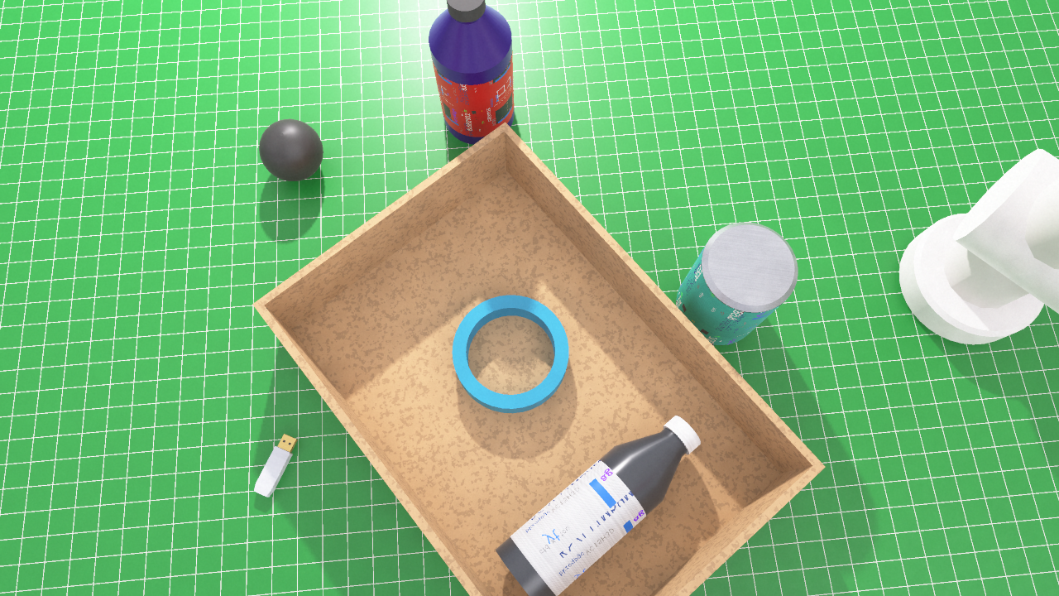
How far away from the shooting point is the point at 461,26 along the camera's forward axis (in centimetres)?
57.9

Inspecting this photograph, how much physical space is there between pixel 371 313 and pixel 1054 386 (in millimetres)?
606

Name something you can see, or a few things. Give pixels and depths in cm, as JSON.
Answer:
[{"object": "ball", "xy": [290, 150], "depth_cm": 65.3}]

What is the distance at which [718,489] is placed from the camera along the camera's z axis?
0.612 metres

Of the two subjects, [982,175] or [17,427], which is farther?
[982,175]

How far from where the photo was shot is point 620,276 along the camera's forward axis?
2.058 feet

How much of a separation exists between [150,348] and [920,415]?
0.678 m

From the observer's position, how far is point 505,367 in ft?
2.111

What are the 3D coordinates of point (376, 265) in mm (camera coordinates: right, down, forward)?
(-140, -30, 670)

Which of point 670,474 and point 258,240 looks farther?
point 258,240

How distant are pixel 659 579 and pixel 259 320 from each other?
16.16 inches

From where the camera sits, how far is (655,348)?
2.130 ft

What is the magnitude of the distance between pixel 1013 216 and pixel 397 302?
490 millimetres

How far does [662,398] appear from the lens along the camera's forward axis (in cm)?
63.6

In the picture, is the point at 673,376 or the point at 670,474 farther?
the point at 673,376

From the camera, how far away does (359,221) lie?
2.260 feet

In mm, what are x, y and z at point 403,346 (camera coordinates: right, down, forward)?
(-112, 43, 649)

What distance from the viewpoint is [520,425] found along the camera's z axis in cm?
62.8
